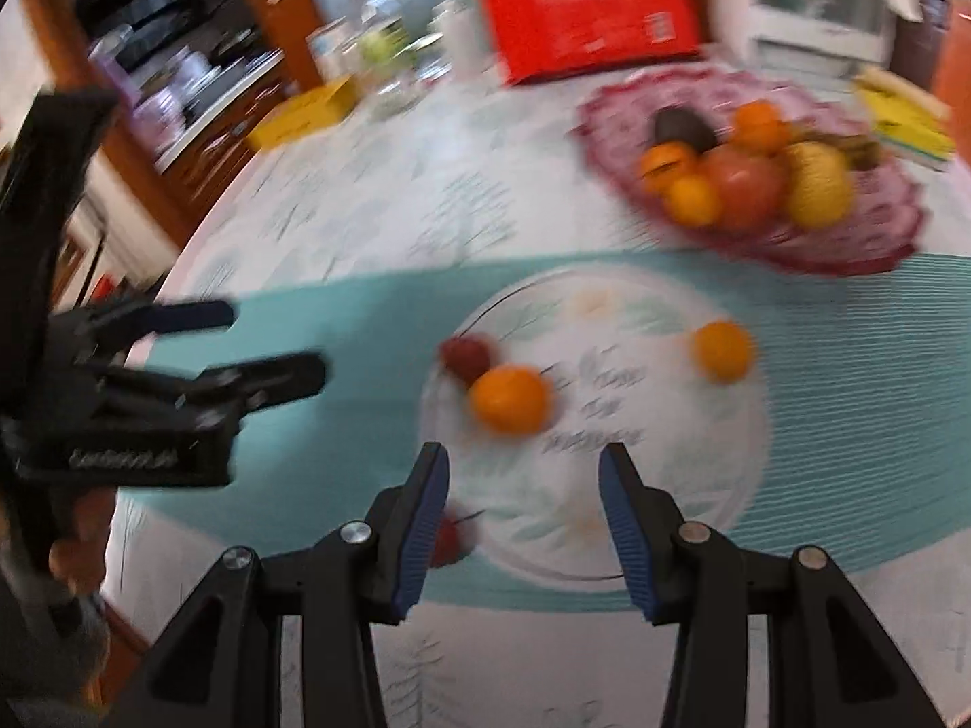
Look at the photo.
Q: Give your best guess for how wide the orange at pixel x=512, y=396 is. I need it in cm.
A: Approx. 4.3 cm.
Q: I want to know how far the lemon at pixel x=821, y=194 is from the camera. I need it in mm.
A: Approx. 218 mm.
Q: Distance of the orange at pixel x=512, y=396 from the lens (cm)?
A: Approx. 20.6 cm.
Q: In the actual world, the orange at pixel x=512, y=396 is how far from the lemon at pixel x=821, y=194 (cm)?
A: Approx. 24.8 cm.
